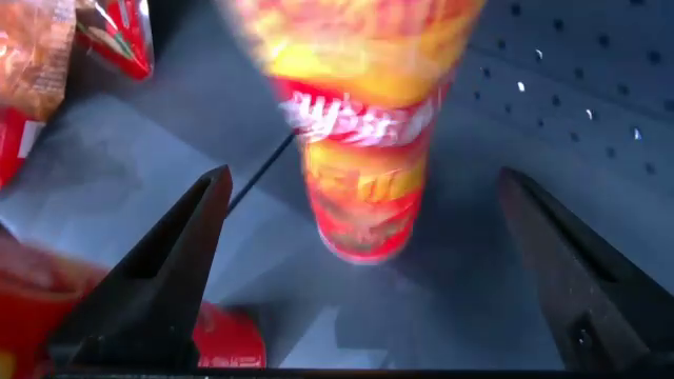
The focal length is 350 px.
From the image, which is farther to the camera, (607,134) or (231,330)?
(607,134)

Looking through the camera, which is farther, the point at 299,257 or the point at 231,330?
the point at 299,257

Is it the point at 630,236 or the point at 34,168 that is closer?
the point at 630,236

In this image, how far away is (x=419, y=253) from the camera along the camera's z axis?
22.8 centimetres

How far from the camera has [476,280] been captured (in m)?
0.218

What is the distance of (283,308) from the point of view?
21.7 cm

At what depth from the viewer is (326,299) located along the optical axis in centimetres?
21.8

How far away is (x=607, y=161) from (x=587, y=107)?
0.047 m

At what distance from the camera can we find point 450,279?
0.219m

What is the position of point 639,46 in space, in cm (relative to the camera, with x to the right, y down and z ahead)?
(16.2, -7.7, 18.7)

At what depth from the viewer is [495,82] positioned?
0.252 metres

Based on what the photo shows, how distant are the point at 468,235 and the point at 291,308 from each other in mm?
124

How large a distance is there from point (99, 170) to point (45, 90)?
8.1cm

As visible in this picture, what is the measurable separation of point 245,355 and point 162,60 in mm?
283

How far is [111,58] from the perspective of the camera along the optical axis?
12.46 inches

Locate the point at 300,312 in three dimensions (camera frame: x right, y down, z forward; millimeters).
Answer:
(-23, 75, 216)

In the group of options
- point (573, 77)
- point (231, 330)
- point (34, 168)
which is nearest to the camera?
point (231, 330)

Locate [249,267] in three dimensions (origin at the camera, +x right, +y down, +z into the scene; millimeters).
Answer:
(-58, 51, 231)

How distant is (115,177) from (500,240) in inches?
11.33

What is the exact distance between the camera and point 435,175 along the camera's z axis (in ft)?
0.831

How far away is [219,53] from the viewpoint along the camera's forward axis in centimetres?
32.9

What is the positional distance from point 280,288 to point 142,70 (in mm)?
243

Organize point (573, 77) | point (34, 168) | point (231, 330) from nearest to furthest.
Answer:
point (231, 330) → point (573, 77) → point (34, 168)
